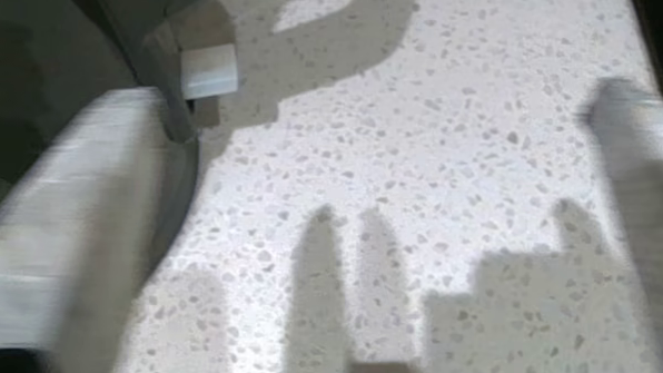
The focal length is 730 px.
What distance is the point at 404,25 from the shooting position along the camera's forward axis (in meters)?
0.277

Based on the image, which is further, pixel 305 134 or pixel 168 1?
pixel 305 134

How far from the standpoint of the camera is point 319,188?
248 millimetres

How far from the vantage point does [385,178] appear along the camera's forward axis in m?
0.247

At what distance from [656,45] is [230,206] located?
164mm

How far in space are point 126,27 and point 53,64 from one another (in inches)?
0.90

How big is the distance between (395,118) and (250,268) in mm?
74

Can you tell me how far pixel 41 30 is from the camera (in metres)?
0.161

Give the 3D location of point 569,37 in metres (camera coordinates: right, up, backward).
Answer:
(0.089, 0.056, -0.269)

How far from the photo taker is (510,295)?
22.5 centimetres

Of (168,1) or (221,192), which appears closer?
(168,1)

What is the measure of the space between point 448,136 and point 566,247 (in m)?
0.054

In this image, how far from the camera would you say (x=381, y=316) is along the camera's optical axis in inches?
8.88

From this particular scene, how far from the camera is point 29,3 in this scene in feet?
0.508

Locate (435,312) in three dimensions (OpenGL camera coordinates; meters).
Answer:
(0.032, -0.038, -0.225)

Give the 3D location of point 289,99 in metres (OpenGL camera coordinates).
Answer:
(-0.015, 0.032, -0.265)

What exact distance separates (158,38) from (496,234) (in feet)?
0.398

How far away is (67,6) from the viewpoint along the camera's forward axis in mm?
164

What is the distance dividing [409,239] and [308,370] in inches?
2.06

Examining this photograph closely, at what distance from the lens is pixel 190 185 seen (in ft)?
0.813
